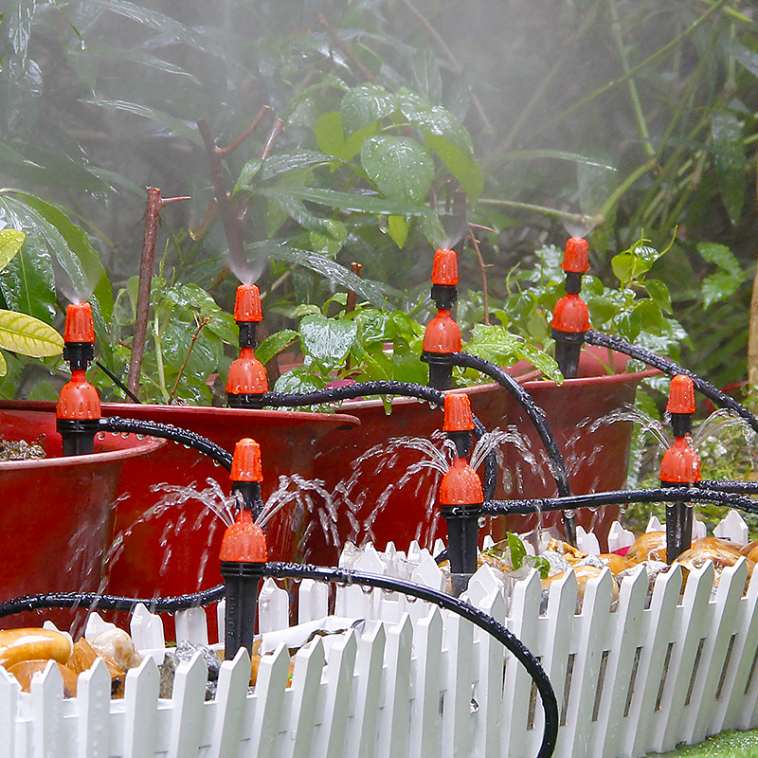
Judging by depth only, is the large red planter near 493,407 nearer to the viewer than the fence picket near 681,658? no
Compare the plant stem near 146,285 with pixel 71,583: which one is closer to the camera? pixel 71,583
What's the range from the camera to pixel 446,124? 93.0 centimeters
Say whether pixel 583,484 sits closer to the lens than pixel 379,424 does. no
